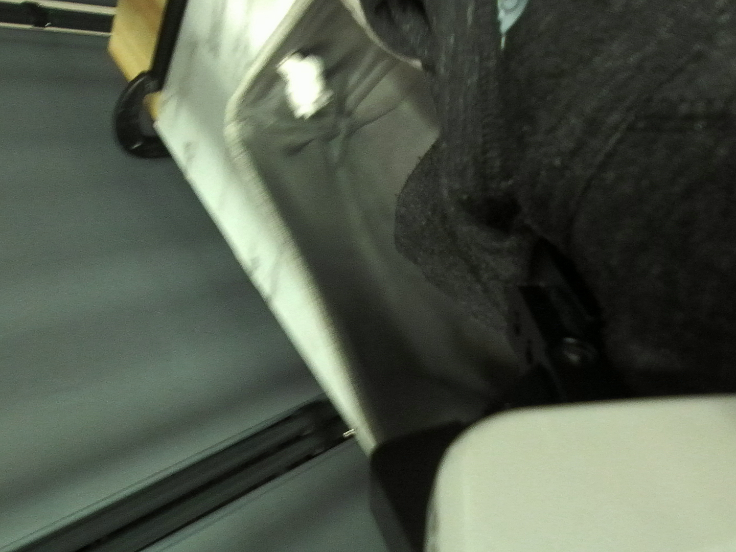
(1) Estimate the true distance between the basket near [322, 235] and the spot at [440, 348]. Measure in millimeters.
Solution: 134 mm or so.
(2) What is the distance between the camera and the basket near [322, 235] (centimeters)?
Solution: I'd estimate 44.3 cm.
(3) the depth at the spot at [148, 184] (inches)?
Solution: 29.2 in or so.
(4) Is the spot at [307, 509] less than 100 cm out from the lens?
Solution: Yes.
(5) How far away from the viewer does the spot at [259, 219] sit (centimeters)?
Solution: Somewhere near 61.1 cm.
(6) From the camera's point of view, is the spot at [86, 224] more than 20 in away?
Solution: Yes.
